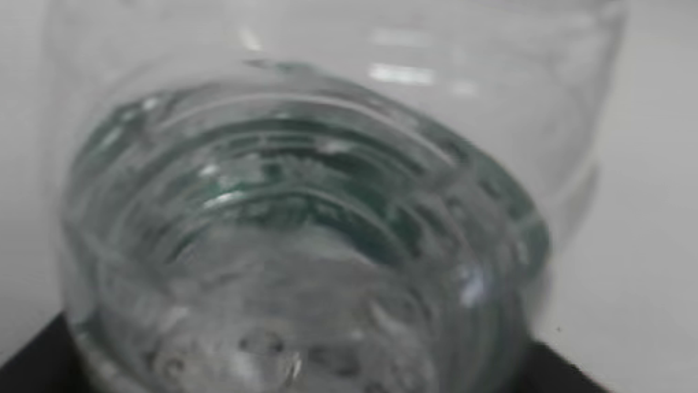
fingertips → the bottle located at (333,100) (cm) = 16.0
